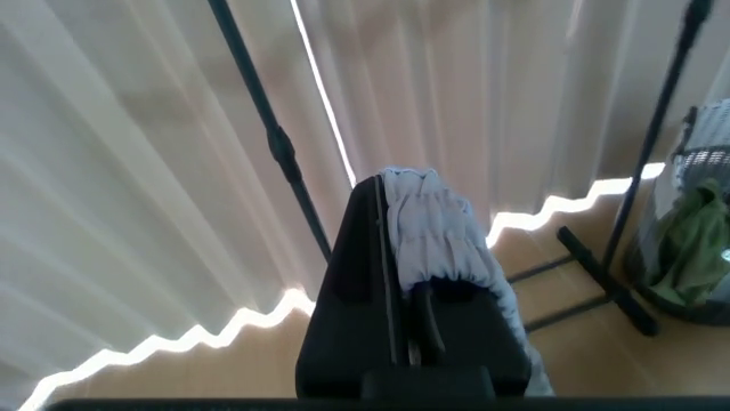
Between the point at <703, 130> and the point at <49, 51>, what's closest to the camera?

The point at <49, 51>.

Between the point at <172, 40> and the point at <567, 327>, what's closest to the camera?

The point at <172, 40>.

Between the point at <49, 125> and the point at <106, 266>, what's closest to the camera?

The point at <49, 125>.

